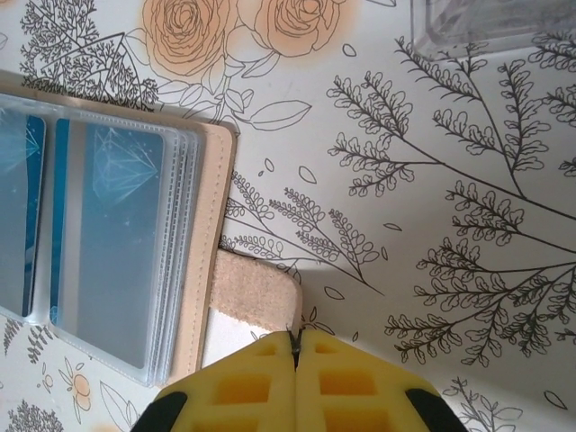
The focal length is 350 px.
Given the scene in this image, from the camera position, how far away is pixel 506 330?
9.0 cm

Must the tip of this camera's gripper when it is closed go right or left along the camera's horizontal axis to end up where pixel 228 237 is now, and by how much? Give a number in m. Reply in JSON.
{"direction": "left", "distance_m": 0.023}

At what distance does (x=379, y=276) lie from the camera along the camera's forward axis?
10.2 cm

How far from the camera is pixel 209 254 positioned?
0.395ft

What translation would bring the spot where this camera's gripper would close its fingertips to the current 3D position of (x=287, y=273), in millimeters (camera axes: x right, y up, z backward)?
(-2, 17, -20)

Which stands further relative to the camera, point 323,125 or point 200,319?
point 200,319

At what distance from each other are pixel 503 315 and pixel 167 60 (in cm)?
13.1

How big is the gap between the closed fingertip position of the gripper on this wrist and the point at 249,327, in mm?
32

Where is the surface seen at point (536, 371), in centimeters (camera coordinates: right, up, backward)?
(6.2, -3.9, -8.8)

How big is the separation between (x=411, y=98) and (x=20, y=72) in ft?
0.553

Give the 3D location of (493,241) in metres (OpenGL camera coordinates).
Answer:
(0.052, -0.007, -0.089)

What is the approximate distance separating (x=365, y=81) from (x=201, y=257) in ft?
0.252

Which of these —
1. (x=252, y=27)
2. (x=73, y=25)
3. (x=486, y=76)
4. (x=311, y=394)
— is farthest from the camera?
(x=73, y=25)

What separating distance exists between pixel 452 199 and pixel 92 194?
0.122 m

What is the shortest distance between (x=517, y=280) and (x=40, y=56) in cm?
19.5

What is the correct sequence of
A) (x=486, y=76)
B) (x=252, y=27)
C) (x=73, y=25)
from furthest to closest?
(x=73, y=25)
(x=252, y=27)
(x=486, y=76)

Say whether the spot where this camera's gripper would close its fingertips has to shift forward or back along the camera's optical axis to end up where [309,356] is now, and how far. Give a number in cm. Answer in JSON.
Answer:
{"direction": "back", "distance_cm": 1.8}

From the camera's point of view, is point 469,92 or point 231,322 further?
point 231,322

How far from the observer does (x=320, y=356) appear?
2.95 inches

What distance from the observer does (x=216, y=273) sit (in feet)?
0.400

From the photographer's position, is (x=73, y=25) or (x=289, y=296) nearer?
(x=289, y=296)

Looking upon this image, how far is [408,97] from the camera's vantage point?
3.67 inches

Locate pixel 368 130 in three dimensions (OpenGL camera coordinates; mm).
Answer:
(22, 24, -98)

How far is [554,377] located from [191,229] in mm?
111

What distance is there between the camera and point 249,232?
117 mm

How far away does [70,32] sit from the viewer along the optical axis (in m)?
0.141

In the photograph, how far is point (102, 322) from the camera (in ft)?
0.438
